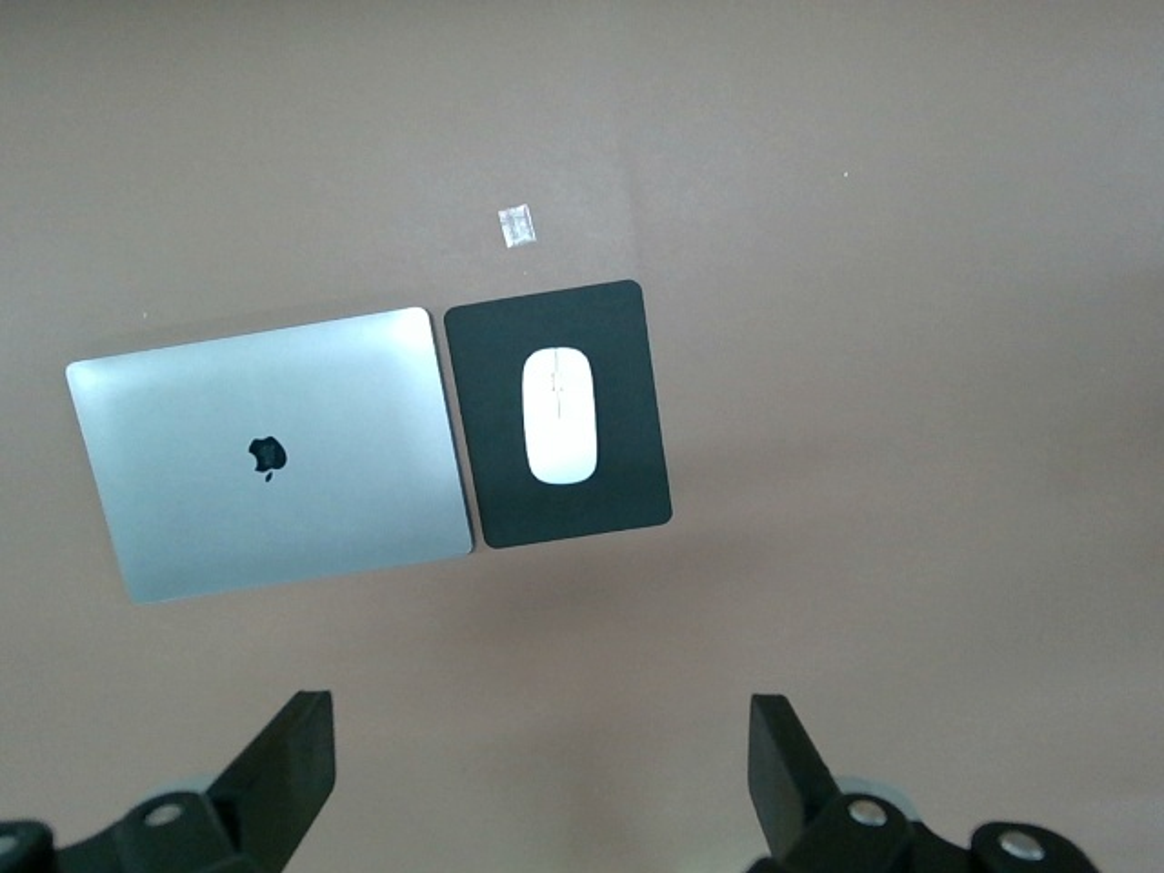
If this photo were rotated a quarter turn clockwise, which part would the closed silver laptop end up in, top or bottom?
top
Trimming a strip off just one side edge, which side, left or right, would you crop to cut out the closed silver laptop but keep the white mouse?
left
